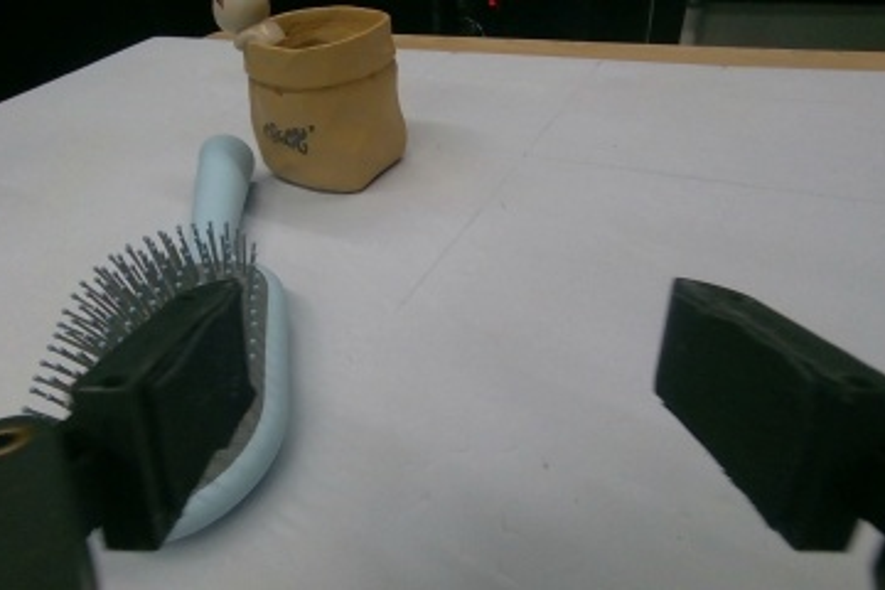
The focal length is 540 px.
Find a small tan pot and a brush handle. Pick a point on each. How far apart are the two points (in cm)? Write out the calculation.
Small tan pot: pixel (328, 124), depth: about 26.1 cm
Brush handle: pixel (227, 158), depth: about 28.3 cm
Offset in the image plane: about 5.8 cm
Depth offset = 28.3 - 26.1 = 2.2 cm
Distance = sqrt(offset in the image plane^2 + depth offset^2) = sqrt(5.8^2 + 2.2^2) = 6.2 cm
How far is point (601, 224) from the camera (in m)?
0.241
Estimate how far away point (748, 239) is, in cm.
22.2
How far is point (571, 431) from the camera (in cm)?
16.5
